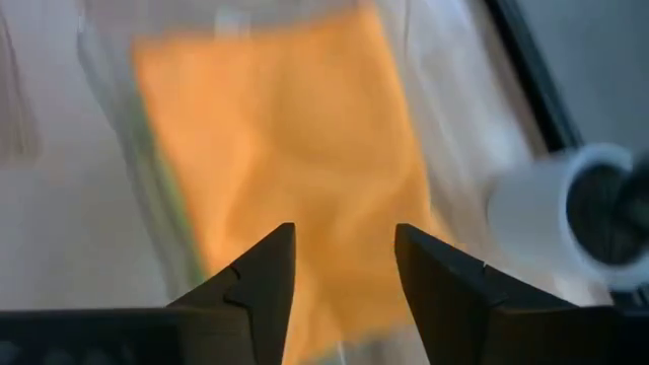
Follow the gripper's pointing line: does it get within 0.05 m of the orange towel located at (284, 152)? Reply YES or NO.
YES
my fingertips and the white pot located at (549, 212): how far apart? Tell me briefly.
That's about 0.20 m.
What's the forward offset of the orange towel located at (284, 152) from the fingertips along the tool axis? Tell me briefly.
Still 0.11 m.
